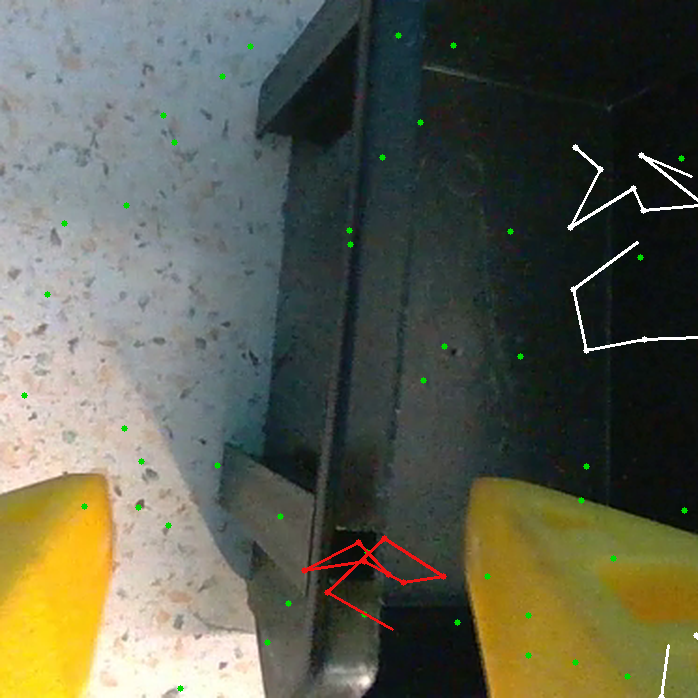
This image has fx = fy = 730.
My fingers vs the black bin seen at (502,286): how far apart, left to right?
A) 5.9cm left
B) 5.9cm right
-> B)
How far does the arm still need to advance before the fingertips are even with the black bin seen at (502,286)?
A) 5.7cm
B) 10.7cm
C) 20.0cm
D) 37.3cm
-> B)
